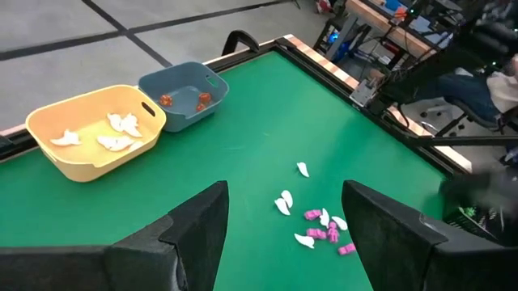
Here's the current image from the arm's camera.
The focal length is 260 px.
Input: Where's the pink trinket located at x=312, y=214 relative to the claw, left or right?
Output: right
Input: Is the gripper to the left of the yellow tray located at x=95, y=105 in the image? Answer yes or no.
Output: No
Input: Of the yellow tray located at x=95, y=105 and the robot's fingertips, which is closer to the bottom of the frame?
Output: The robot's fingertips
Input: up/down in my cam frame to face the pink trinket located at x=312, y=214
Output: down
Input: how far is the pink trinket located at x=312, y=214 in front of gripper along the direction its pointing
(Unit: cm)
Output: 29.7
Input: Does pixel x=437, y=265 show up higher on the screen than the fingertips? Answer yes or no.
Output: No
